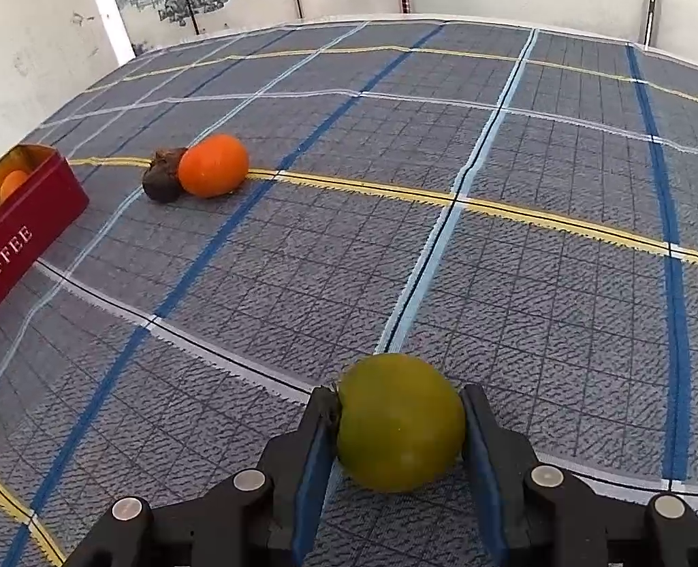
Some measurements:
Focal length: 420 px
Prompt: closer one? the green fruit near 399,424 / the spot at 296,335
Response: The green fruit near 399,424.

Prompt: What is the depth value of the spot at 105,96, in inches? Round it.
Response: 20 inches.

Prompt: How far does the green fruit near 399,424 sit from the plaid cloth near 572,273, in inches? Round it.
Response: 4 inches.

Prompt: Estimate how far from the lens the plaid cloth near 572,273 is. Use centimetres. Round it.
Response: 15 centimetres.

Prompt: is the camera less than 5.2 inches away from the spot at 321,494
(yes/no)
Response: Yes.

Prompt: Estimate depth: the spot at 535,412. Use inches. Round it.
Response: 5 inches.

